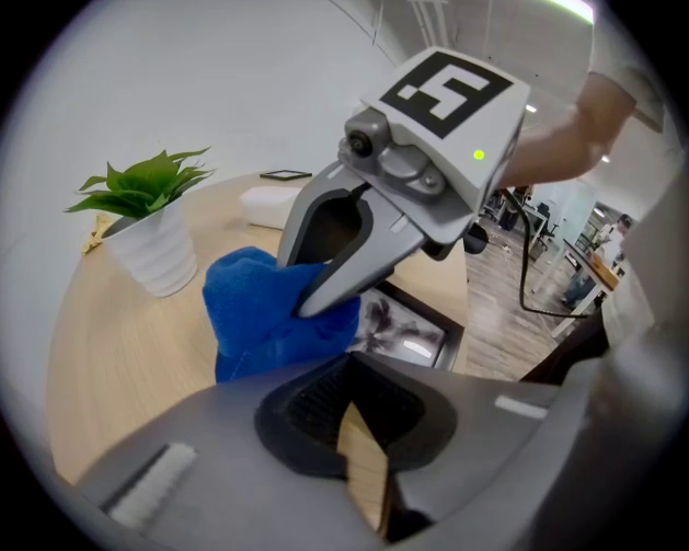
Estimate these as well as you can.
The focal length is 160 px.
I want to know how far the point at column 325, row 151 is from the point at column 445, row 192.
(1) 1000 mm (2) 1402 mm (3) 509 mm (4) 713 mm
(2)
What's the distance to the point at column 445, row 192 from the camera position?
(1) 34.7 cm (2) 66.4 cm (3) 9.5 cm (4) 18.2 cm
(3)
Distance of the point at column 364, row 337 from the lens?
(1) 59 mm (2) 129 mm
(2)
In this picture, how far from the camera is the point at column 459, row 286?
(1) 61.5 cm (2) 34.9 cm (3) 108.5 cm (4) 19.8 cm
(4)
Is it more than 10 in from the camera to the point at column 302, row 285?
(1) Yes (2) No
(2)
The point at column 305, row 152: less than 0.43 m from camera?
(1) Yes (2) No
(2)
